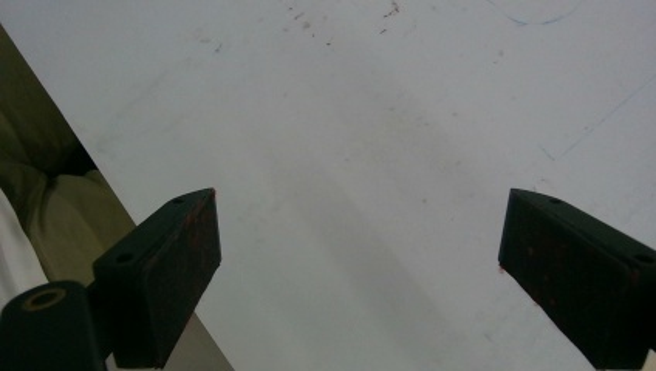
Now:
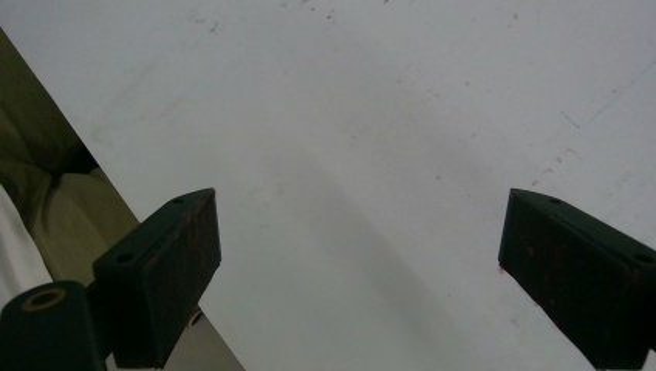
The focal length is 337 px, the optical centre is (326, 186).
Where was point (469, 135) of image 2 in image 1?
[454, 162]
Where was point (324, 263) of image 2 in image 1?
[316, 277]
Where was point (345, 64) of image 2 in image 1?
[342, 89]
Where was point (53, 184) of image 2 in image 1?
[49, 185]
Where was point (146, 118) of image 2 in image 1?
[150, 132]
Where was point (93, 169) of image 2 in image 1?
[89, 171]
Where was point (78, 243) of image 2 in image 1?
[74, 244]
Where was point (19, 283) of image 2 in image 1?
[16, 284]
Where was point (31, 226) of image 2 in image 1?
[28, 227]
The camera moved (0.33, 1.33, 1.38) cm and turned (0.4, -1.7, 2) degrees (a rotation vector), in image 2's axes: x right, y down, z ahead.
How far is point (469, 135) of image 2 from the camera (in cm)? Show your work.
Same point in image 1: (454, 162)
Lens distortion: small
Without the rotation = (454, 162) rotated by (-0.4, 1.7, -2) degrees = (465, 159)
Shift in y = 159 - 135 = 24 px
Pixels from centre = 159 - 186 = -27 px
Depth = (focal length * move down - pixels from centre * move ahead) / shift = (337 * 1.33 - (-27) * 1.38) / 24 = (448.21 - (-37.26)) / 24 = 485.47 / 24 = 20.2 cm
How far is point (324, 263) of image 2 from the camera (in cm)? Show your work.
Same point in image 1: (316, 277)
Lens distortion: small
Without the rotation = (316, 277) rotated by (-0.4, 1.7, -2) degrees = (329, 280)
Shift in y = 280 - 263 = 17 px
Pixels from centre = 280 - 186 = 94 px
Depth = (focal length * move down - pixels from centre * move ahead) / shift = (337 * 1.33 - 94 * 1.38) / 17 = (448.21 - 129.72) / 17 = 318.49 / 17 = 18.7 cm
